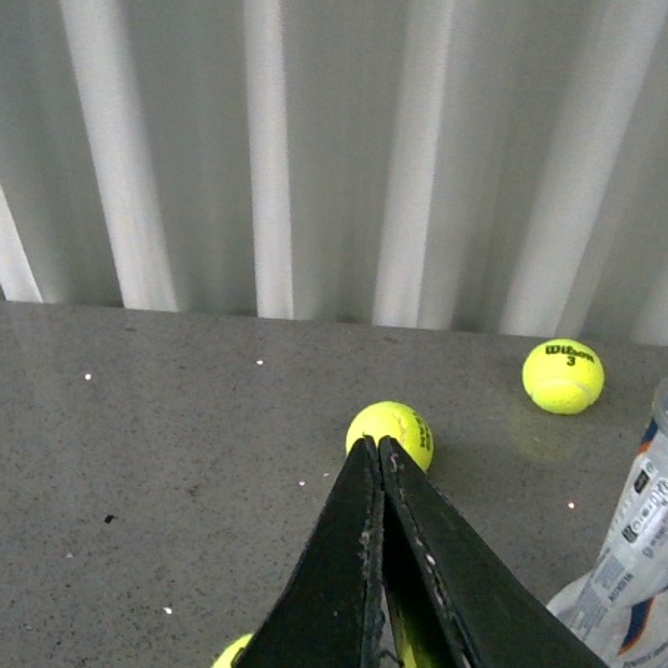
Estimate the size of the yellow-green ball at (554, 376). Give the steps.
True size: about 6.9 cm
Edge pixels: (522, 376), (603, 376)
Size in the image = 603 - 522 = 81 px
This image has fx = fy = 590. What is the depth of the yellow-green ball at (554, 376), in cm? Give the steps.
Distance from the camera = focal length * true size / size in the image = 590 * 6.9 / 81 = 50.3 cm
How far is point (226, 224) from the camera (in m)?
0.629
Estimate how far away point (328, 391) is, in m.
0.567
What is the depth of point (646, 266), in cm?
61.7
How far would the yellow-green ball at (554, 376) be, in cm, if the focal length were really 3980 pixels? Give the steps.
Distance from the camera = focal length * true size / size in the image = 3980 * 6.9 / 81 = 339.0 cm
